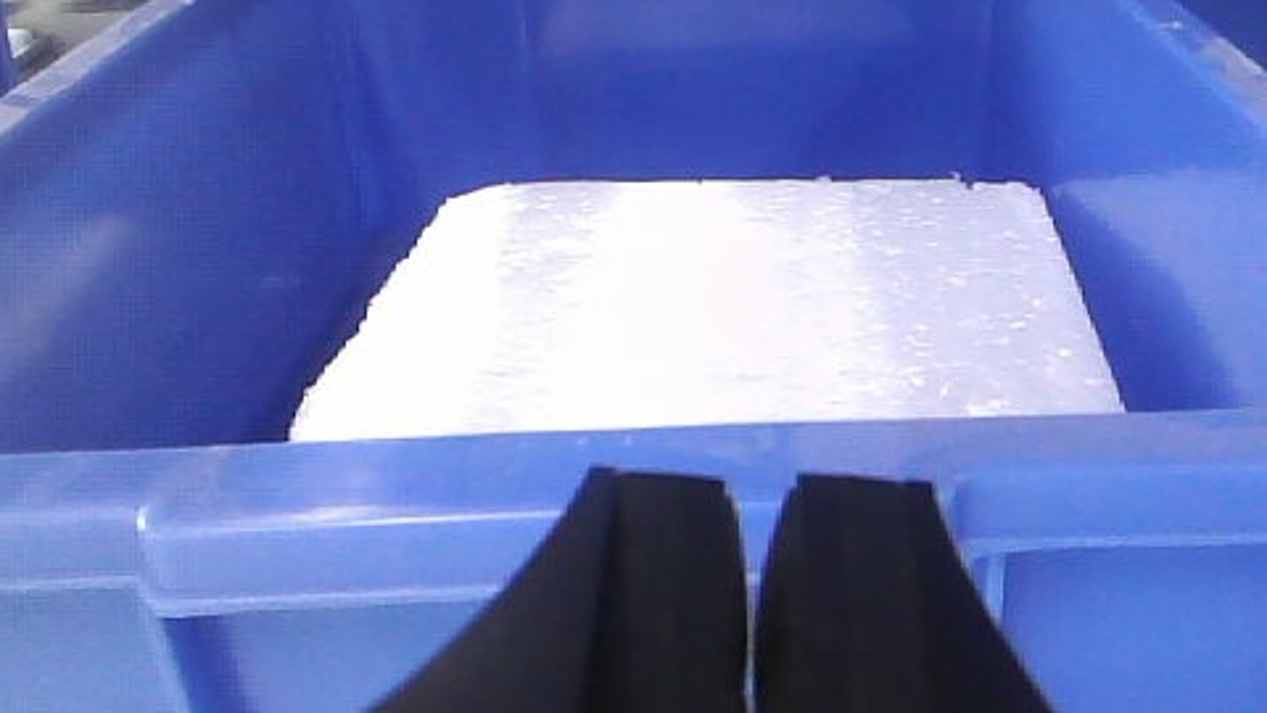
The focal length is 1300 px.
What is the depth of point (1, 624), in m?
0.217
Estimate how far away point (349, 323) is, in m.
0.586
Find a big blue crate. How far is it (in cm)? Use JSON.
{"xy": [1249, 571], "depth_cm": 21.7}
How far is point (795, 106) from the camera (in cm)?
63.9
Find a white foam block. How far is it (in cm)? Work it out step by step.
Pixel: (555, 307)
Endpoints: (369, 314), (1078, 289)
Apparent span = √((1078 - 369)² + (314 - 289)²) = 709 px
True span ≈ 24.6 cm
Depth = focal length × true span / apparent span = 1300 × 24.6 / 709 = 45.1 cm
